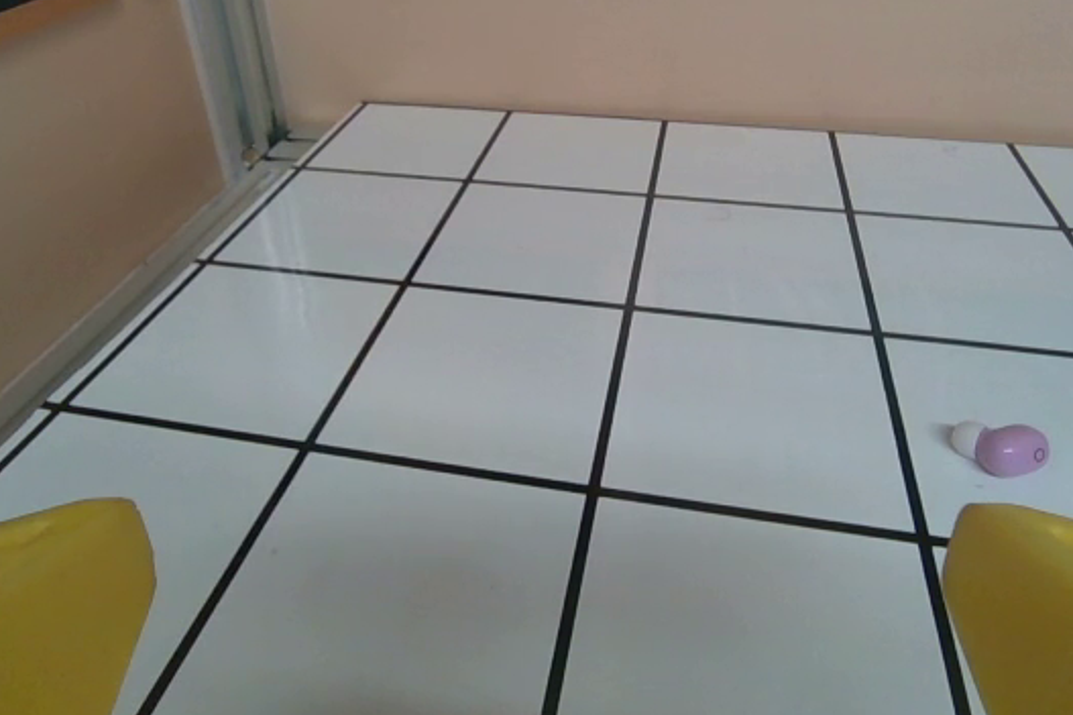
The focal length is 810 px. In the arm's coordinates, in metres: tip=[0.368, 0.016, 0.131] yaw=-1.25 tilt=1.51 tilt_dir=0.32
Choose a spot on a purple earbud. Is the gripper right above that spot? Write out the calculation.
Purple earbud: pixel (1012, 449)
Where the gripper would land: below the picture
Gap right in the picture ≈ 0.148 m
Gap up in the picture ≈ 0.124 m
Picture right, in the arm's axes = (cos(yaw), sin(yaw)) = (cos(-1.25), sin(-1.25)) = (0.315, -0.949)
Picture up, in the arm's axes = (-sin(yaw), cos(yaw)) = (0.949, 0.315)
Move = gap right * picture right + gap up * picture up = 0.148 * (0.315, -0.949) + 0.124 * (0.949, 0.315) = (0.164, -0.101) m
New position = tip + move = (0.368, 0.016) + (0.164, -0.101) = (0.532, -0.085) m
Length of the move = sqrt(0.164^2 + (-0.101)^2) = 0.193 m
Lined up (within 0.02 m)? 0.193 >= 0.02, so no
